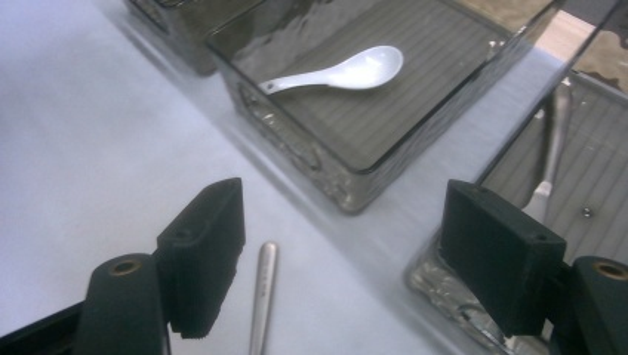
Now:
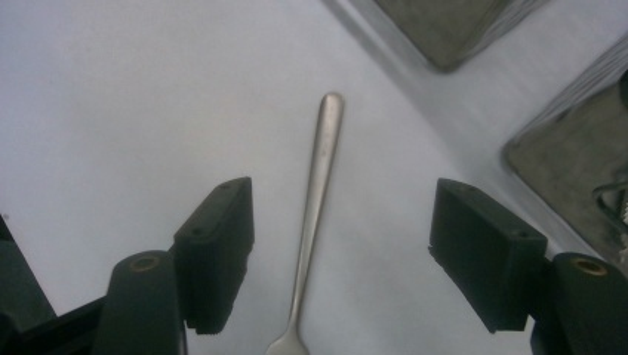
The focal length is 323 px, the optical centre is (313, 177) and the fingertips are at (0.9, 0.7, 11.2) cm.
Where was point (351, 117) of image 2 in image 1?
[285, 260]
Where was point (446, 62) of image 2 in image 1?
[353, 209]
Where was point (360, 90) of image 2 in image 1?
[291, 236]
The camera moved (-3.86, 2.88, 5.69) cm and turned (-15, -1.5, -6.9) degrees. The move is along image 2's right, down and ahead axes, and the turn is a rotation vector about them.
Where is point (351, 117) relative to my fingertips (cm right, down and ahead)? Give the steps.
Same point in image 1: (285, 260)
Lens distortion: small
Corrected for the turn = (285, 260) rotated by (15, 1.5, 6.9) degrees = (290, 170)
Parallax in x = 290 − 351 = -61 px
Pixels from centre = 290 − 313 = -23 px
Depth = (focal length × move right − pixels from centre × move ahead) / parallax = (323 × (-3.86) − (-23) × 5.69) / (-61) = (-1246.78 − (-130.87)) / (-61) = -1115.91 / (-61) = 18.3 cm
Right of the camera = (x − centre x) × depth / focal length = (351 − 313) × 18.3 / 323 = 2.2 cm
Down from the camera = (y − centre y) × depth / focal length = (117 − 177) × 18.3 / 323 = -3.4 cm
From the fingertips = (right, down, depth) − fingertips = (2.2, -3.4, 18.3) − (0.9, 0.7, 11.2) = (1.3, -4.1, 7.1) cm
Would closing now pinch that exact spot? no
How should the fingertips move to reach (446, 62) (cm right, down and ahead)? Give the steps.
Same point in image 1: (353, 209)
Lens distortion: small
Corrected for the turn = (353, 209) rotated by (15, 1.5, 6.9) degrees = (363, 129)
Parallax in x = 363 − 446 = -83 px
Pixels from centre = 363 − 313 = 50 px
Depth = (focal length × move right − pixels from centre × move ahead) / parallax = (323 × (-3.86) − 50 × 5.69) / (-83) = (-1246.78 − 284.5) / (-83) = -1531.28 / (-83) = 18.4 cm
Right of the camera = (x − centre x) × depth / focal length = (446 − 313) × 18.4 / 323 = 7.6 cm
Down from the camera = (y − centre y) × depth / focal length = (62 − 177) × 18.4 / 323 = -6.6 cm
From the fingertips = (right, down, depth) − fingertips = (7.6, -6.6, 18.4) − (0.9, 0.7, 11.2) = (6.7, -7.3, 7.2) cm
Would closing now pinch that exact spot? no
